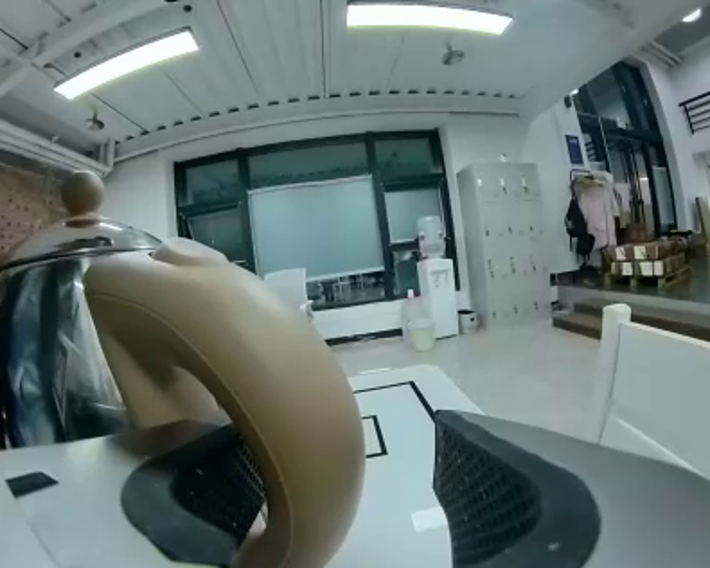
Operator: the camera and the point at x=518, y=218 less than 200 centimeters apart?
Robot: no
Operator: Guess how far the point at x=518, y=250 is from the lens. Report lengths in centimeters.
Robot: 279.5 centimeters
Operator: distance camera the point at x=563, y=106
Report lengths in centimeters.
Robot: 318.0 centimeters
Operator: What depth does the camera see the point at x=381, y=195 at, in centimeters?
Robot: 339.0 centimeters
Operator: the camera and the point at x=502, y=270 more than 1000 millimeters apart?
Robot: yes
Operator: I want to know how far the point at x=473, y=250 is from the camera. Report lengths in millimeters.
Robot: 2961 millimeters
